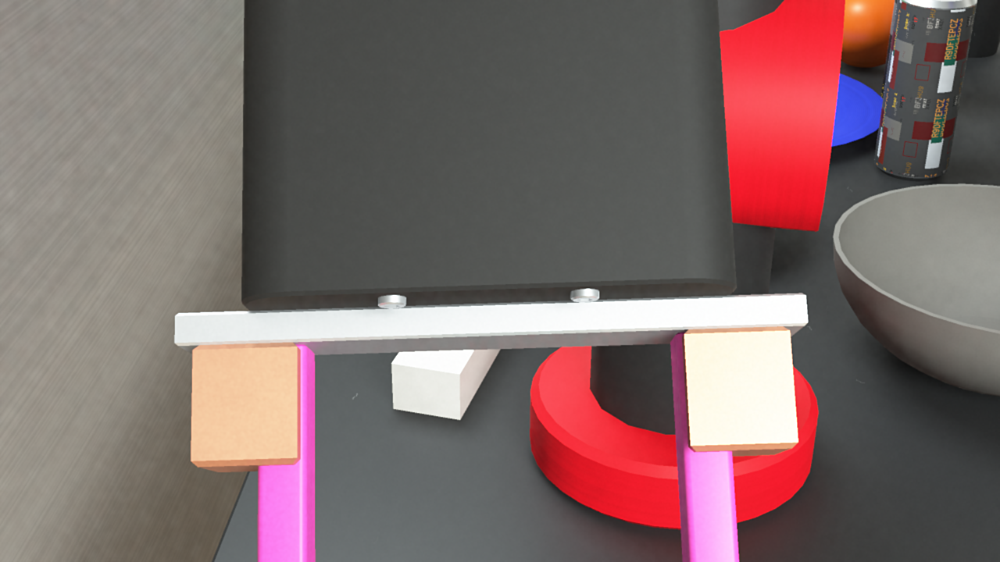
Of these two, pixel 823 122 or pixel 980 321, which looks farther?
pixel 980 321

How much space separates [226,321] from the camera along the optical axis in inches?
9.55

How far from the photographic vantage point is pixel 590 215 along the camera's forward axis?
0.760 feet

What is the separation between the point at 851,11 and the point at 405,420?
662 mm

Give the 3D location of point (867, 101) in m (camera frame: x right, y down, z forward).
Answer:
(0.299, -0.146, 1.084)

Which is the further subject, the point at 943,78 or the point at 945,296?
the point at 943,78

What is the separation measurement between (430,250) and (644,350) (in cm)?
38.5

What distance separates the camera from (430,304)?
242mm

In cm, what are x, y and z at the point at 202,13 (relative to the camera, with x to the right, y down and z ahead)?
(-22.4, -20.2, 100.6)

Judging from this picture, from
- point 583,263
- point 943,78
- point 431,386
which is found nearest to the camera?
point 583,263

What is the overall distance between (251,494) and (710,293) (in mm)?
438

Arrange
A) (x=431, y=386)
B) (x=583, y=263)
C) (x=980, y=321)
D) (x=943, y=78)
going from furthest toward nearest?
(x=943, y=78) > (x=980, y=321) > (x=431, y=386) > (x=583, y=263)

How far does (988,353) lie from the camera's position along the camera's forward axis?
0.655 meters

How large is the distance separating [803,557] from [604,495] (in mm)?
93

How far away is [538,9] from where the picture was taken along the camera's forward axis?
23.9cm

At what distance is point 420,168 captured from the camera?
23.4cm

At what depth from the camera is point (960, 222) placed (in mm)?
811

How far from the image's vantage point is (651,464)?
0.601 metres

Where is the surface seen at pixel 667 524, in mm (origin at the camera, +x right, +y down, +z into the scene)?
(77, 112, 610)

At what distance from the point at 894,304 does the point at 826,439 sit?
77 millimetres

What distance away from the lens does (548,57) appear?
0.237m

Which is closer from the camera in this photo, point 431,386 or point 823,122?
point 823,122

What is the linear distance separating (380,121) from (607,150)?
0.040m
